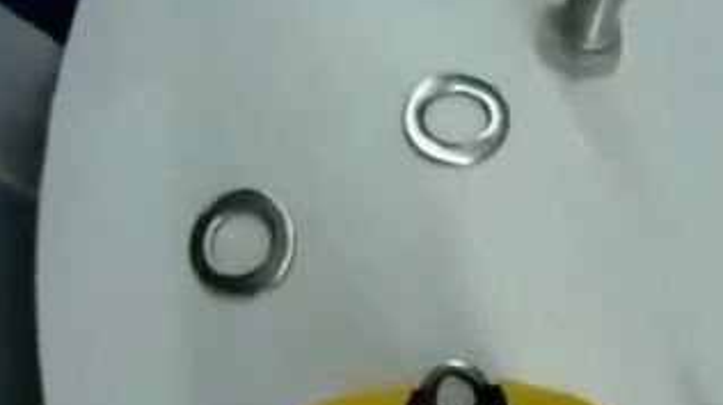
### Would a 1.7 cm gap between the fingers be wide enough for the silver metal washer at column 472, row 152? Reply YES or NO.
NO.

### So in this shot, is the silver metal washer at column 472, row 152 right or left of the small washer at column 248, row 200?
Right.

